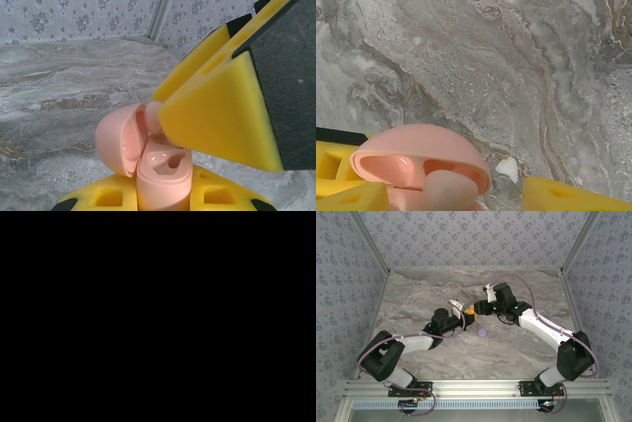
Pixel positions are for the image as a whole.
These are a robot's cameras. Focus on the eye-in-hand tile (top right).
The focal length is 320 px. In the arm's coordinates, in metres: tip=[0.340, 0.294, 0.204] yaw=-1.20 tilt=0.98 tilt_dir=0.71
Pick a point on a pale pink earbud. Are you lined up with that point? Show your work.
Pale pink earbud: at (436, 202)
Where the gripper would land, going straight down: (462, 195)
Offset right in the image: about -0.006 m
Offset up in the image: about -0.003 m
Image right, in the arm's axes = (cos(yaw), sin(yaw)) = (cos(-1.20), sin(-1.20)) = (0.362, -0.932)
Image up, in the arm's axes = (-sin(yaw), cos(yaw)) = (0.932, 0.362)
Move = offset right * image right + offset up * image up = -0.006 * (0.362, -0.932) + (-0.003) * (0.932, 0.362) = (-0.005, 0.005) m
New position = tip + move = (0.340, 0.294) + (-0.005, 0.005) = (0.335, 0.299) m
Length of the move = sqrt((-0.005)^2 + 0.005^2) = 0.007 m
Lined up (within 0.02 m)? 0.007 < 0.02, so yes
